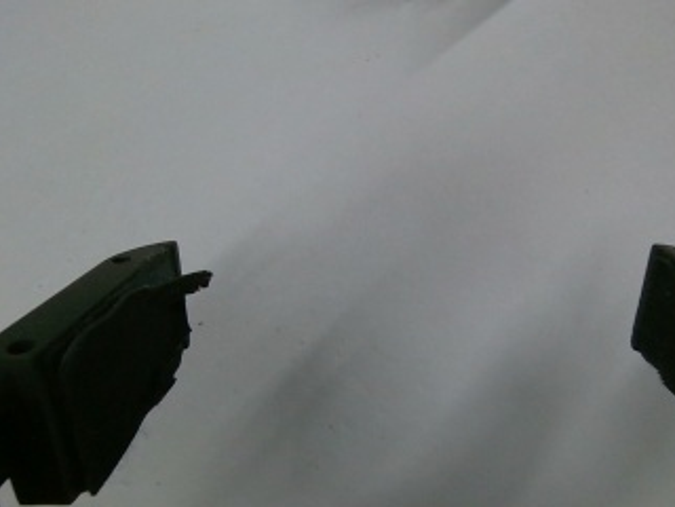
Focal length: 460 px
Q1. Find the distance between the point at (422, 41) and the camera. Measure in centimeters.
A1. 15.8

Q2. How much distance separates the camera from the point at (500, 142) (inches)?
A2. 5.4

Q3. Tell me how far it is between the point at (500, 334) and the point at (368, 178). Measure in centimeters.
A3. 6.0

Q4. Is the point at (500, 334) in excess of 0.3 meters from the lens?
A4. No.

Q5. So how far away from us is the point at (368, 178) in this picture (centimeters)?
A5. 14.0

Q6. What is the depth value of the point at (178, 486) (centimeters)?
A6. 11.6

